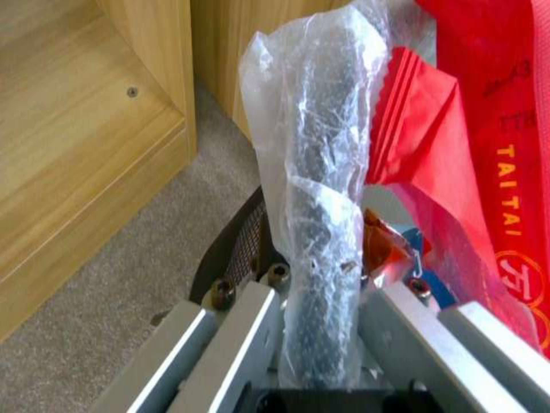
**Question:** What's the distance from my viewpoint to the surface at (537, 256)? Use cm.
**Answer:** 11.1 centimeters

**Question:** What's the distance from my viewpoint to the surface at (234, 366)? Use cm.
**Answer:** 6.9 centimeters

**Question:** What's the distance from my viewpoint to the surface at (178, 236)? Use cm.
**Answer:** 43.3 centimeters

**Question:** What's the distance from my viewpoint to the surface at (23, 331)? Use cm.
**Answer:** 35.3 centimeters

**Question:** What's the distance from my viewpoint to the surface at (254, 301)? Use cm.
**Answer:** 8.7 centimeters

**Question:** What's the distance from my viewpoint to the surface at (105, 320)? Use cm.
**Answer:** 37.7 centimeters

